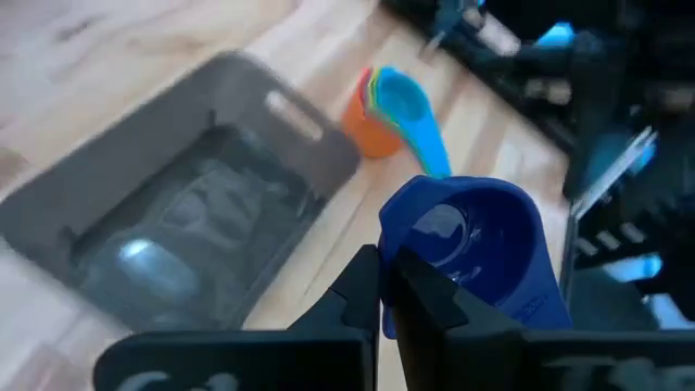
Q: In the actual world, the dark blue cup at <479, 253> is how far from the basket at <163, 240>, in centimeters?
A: 24 cm or so.
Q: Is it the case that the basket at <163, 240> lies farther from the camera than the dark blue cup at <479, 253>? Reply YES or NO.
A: YES
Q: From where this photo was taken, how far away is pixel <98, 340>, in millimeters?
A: Its depth is about 232 mm.
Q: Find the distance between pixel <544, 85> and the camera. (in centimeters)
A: Close to 25 cm.
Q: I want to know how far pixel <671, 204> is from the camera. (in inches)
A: The camera is 26 in from pixel <671, 204>.
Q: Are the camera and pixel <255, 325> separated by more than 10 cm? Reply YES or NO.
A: YES
